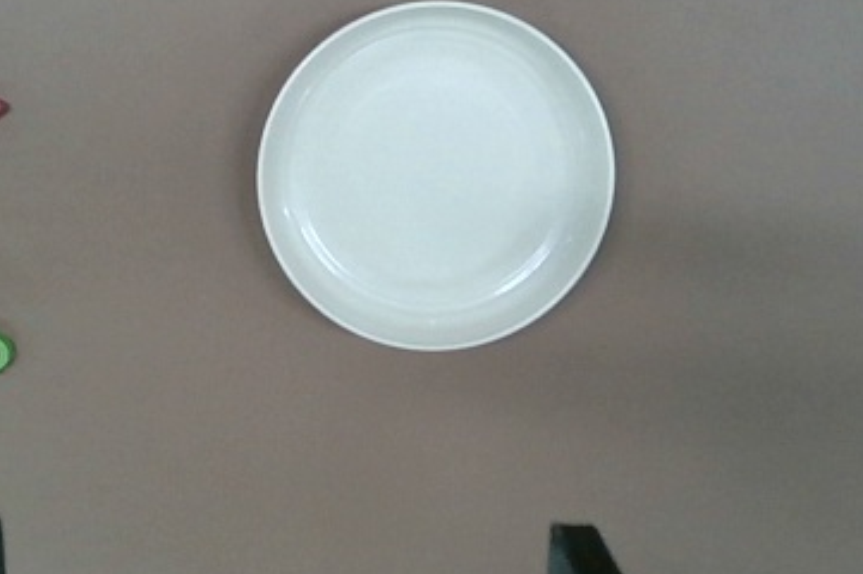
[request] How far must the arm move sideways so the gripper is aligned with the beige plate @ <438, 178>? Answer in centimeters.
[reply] right: 6.8 cm
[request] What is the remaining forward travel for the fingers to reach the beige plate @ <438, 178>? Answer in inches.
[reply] 14.9 in
